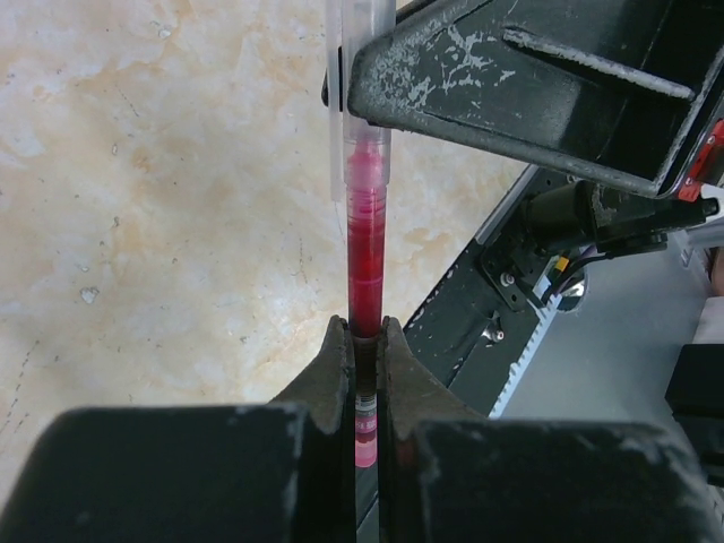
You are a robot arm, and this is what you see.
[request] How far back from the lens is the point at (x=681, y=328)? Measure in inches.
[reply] about 24.7 in
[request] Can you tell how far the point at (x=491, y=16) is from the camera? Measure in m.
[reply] about 0.089 m
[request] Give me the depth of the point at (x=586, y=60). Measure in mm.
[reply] about 95 mm
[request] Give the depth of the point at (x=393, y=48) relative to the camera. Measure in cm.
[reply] about 8.5 cm
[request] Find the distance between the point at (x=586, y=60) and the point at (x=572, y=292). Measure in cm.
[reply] about 43.1 cm
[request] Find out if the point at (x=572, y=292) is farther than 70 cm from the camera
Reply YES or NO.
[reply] NO
